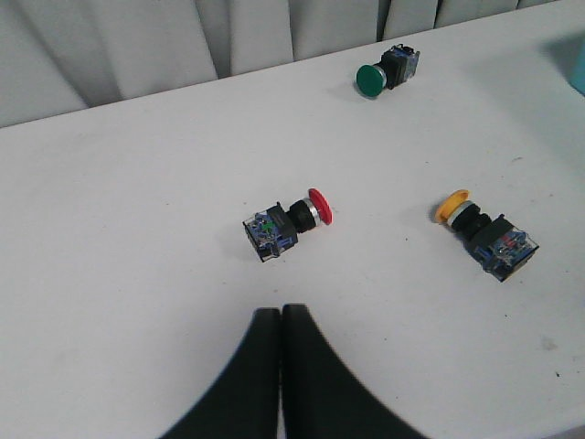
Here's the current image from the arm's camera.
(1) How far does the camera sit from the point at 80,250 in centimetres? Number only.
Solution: 41.3
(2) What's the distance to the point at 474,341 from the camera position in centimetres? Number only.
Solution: 34.6
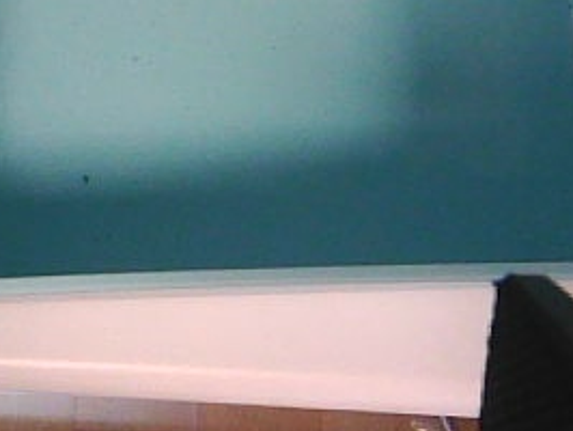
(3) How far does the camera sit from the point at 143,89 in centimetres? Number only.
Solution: 35.1
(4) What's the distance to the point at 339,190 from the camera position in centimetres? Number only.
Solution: 34.8
